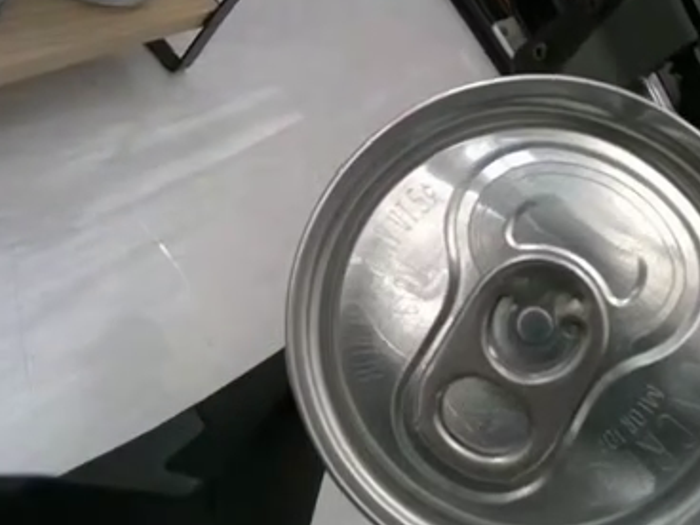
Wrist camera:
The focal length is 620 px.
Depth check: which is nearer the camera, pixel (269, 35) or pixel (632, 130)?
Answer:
Should be pixel (632, 130).
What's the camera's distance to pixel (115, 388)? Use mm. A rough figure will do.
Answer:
The depth is 244mm.
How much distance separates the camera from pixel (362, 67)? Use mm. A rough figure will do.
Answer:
Maybe 428mm.
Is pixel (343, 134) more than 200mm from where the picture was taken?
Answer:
Yes.
